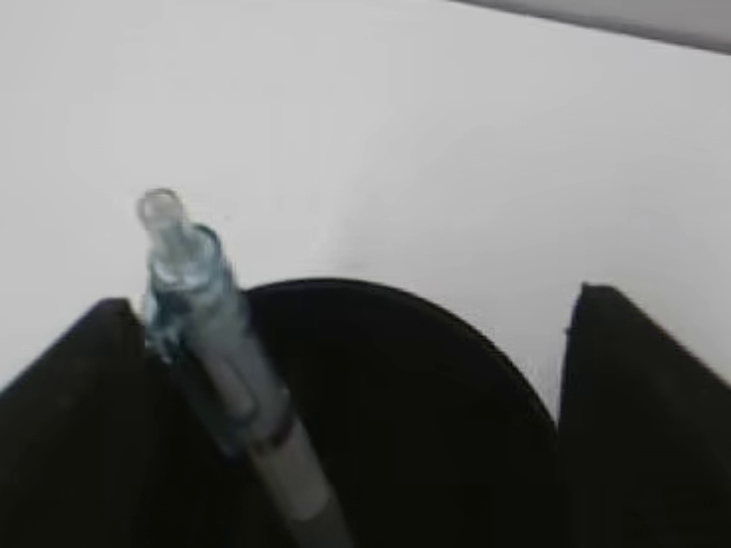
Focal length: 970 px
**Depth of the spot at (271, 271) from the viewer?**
26.8 cm

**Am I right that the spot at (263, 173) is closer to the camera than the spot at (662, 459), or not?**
no

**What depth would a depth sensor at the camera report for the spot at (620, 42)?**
29.8 cm

